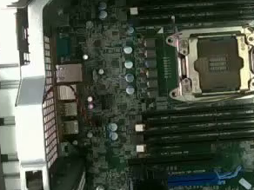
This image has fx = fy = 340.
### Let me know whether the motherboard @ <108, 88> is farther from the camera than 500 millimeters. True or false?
False.

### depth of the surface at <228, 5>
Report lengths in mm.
350 millimeters.

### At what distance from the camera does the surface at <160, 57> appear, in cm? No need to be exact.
35 centimeters.

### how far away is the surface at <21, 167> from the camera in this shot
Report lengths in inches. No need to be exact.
8 inches.

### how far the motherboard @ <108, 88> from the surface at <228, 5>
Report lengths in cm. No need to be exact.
15 centimeters.

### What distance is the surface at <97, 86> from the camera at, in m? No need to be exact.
0.36 meters.

